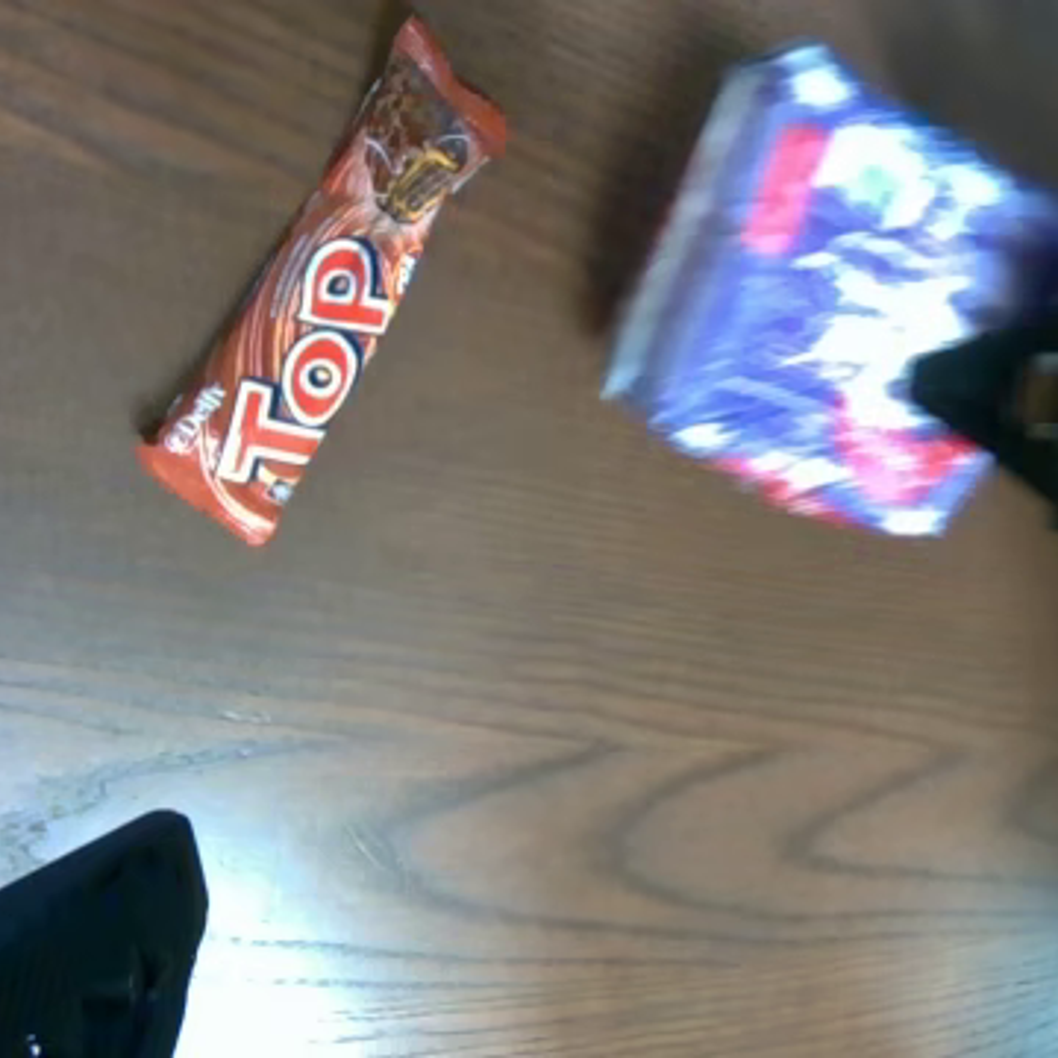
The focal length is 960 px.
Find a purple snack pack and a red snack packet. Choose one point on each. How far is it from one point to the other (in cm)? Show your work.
Purple snack pack: at (859, 245), depth ≈ 31.0 cm
Red snack packet: at (245, 427), depth ≈ 30.2 cm
Gap in the image plane ≈ 20.5 cm
Depth gap = 31.0 - 30.2 = 0.8 cm
Straight-line distance = √(gap in the image plane² + depth gap²) = √(20.5² + 0.8²) = 20.5 cm
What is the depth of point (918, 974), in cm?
47.4
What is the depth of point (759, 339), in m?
0.313
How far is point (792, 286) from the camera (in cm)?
30.9
